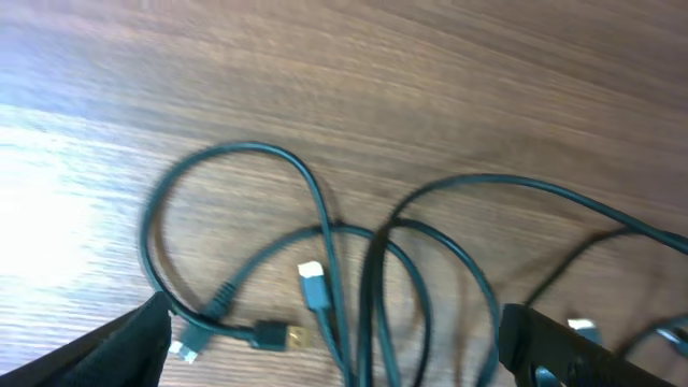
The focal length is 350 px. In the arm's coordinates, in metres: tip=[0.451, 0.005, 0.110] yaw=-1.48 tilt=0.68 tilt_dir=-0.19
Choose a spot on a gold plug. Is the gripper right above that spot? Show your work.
Gold plug: pixel (282, 338)
Spot straight below the gripper: (297, 292)
Gap right in the image ~ -0.008 m
Gap up in the image ~ -0.023 m
Image right, in the arm's axes = (cos(yaw), sin(yaw)) = (cos(-1.48), sin(-1.48)) = (0.091, -0.996)
Image up, in the arm's axes = (-sin(yaw), cos(yaw)) = (0.996, 0.091)
Move = gap right * image right + gap up * image up = -0.008 * (0.091, -0.996) + (-0.023) * (0.996, 0.091) = (-0.024, 0.006) m
Target = tip + move = (0.451, 0.005) + (-0.024, 0.006) = (0.427, 0.011) m
Distance to move = sqrt((-0.024)**2 + 0.006**2) = 0.025 m
Lined up (within 0.02 m)? 0.025 >= 0.02, so no
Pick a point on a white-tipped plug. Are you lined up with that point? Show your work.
White-tipped plug: pixel (312, 273)
Spot straight below the gripper: (297, 292)
Gap right in the image ~ 0.007 m
Gap up in the image ~ 0.012 m
Image right, in the arm's axes = (cos(yaw), sin(yaw)) = (cos(-1.48), sin(-1.48)) = (0.091, -0.996)
Image up, in the arm's axes = (-sin(yaw), cos(yaw)) = (0.996, 0.091)
Move = gap right * image right + gap up * image up = 0.007 * (0.091, -0.996) + 0.012 * (0.996, 0.091) = (0.013, -0.006) m
Target = tip + move = (0.451, 0.005) + (0.013, -0.006) = (0.464, -0.001) m
Distance to move = sqrt(0.013**2 + (-0.006)**2) = 0.014 m
Lined up (within 0.02 m)? 0.014 < 0.02, so yes
